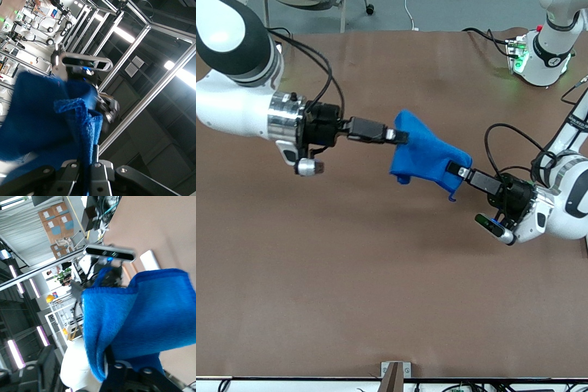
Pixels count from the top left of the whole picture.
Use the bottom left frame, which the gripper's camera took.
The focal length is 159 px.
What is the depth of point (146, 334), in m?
0.151
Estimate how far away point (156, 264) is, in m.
0.770
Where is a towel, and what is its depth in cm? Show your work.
Location: (148, 314)
Opposite edges: (84, 338), (195, 292)
Span in the image = √((195 − 84)² + (338 − 292)²) = 120 px
Physical span ≈ 11.7 cm
Distance from the camera = focal length × physical span ÷ span in the image = 159 × 11.7 ÷ 120 = 15.5 cm
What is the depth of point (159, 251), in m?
0.716
